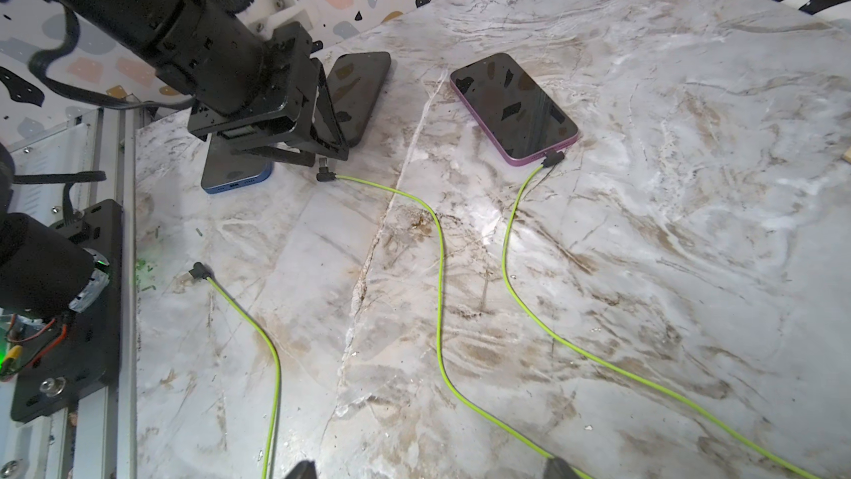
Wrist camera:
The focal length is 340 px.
| object width the purple-edged phone at (530, 129) | 7cm |
| the purple-edged phone at (530, 129) depth estimate | 31cm |
